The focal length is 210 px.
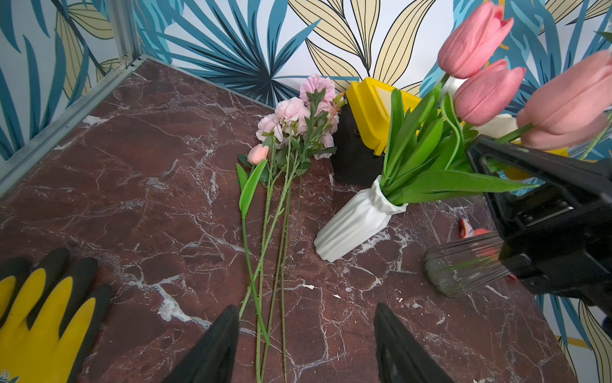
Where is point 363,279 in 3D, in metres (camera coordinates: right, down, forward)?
(0.112, 0.160, 0.413)

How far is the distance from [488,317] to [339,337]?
0.40 m

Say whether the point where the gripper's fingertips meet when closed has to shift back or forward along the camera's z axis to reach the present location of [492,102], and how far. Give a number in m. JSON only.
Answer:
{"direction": "forward", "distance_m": 0.066}

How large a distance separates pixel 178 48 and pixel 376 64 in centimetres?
47.3

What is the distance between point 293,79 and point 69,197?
0.48 m

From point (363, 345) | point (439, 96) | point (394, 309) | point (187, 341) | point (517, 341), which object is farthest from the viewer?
point (517, 341)

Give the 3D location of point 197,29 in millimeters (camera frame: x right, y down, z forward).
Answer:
(-239, -335, 474)

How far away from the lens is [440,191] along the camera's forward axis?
214mm

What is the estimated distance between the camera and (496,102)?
0.527 ft

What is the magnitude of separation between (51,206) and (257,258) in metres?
0.28

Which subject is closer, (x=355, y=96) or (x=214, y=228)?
(x=214, y=228)

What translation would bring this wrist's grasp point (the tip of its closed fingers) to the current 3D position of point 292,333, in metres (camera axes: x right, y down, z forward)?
(-0.019, 0.147, 0.221)

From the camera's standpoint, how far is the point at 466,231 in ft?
2.02

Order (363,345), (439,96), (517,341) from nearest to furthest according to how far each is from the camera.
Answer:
(439,96) < (363,345) < (517,341)

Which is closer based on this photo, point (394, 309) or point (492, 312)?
point (394, 309)

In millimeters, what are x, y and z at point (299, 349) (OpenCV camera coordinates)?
(-9, 214, 309)

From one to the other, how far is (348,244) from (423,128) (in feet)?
0.64

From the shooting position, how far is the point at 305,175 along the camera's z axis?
496 millimetres

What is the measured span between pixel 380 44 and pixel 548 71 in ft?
1.39

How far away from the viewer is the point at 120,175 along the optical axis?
13.11 inches

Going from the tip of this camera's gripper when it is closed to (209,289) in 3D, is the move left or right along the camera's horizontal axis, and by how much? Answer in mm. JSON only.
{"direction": "left", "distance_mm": 136}

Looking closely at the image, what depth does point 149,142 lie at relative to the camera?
1.250 ft

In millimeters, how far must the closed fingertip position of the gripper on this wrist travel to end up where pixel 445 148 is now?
196

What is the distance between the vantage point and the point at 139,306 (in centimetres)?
26.4

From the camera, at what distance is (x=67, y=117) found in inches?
14.83

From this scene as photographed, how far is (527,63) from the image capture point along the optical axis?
1.674 feet
